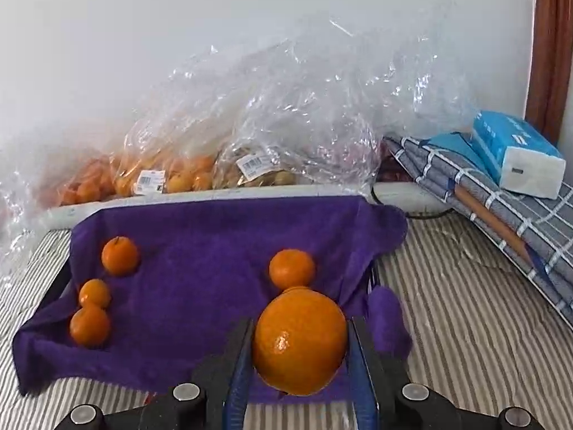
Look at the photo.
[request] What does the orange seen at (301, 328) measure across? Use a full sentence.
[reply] Side to side, the width of the orange seen at (301, 328) is about 3.0cm.
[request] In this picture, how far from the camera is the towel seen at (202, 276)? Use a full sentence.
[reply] The towel seen at (202, 276) has a depth from the camera of 33.1cm.
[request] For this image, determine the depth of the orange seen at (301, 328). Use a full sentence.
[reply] The orange seen at (301, 328) has a depth from the camera of 10.4cm.
